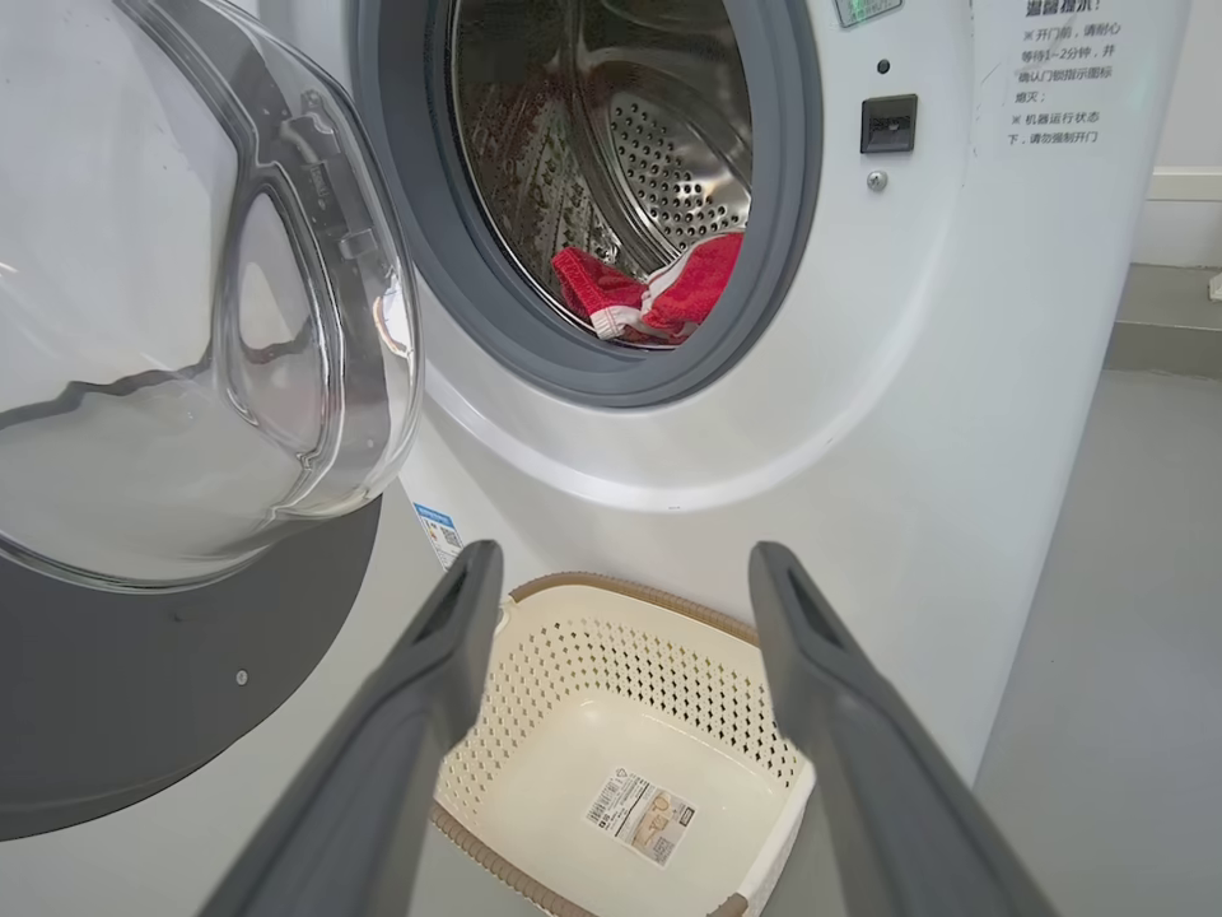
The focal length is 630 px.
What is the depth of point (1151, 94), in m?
0.199
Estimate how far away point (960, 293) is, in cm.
27.0
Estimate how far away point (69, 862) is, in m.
0.594
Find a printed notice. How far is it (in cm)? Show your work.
Location: (637, 810)
Edge pixels: (602, 789), (681, 838)
Size in pixels = sqrt((681 - 602)**2 + (838 - 789)**2) = 93 px
Physical size ~ 7.8 cm
Distance = focal length * physical size / size in pixels = 630 * 7.8 / 93 = 52.8 cm
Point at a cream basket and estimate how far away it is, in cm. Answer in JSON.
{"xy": [625, 724], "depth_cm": 60.1}
